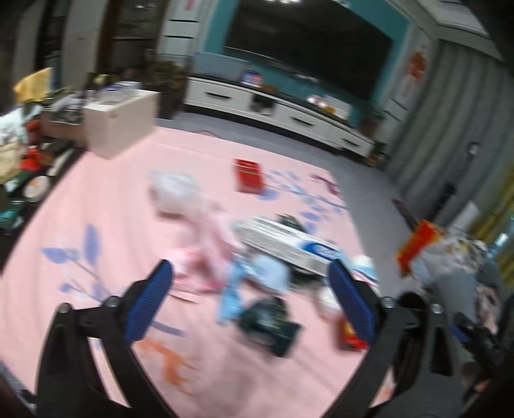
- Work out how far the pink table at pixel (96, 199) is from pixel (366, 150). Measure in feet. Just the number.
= 8.0
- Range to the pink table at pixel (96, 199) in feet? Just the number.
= 0.9
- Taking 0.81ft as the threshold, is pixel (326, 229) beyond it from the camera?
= Yep.
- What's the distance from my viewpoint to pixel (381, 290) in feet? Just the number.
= 2.8
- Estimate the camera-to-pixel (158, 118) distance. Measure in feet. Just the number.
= 5.1
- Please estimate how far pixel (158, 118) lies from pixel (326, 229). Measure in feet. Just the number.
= 5.8
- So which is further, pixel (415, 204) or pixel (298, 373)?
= pixel (415, 204)
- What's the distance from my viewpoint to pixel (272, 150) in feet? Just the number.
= 5.3
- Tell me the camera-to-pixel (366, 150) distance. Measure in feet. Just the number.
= 6.4
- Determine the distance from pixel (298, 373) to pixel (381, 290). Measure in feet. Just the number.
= 3.2
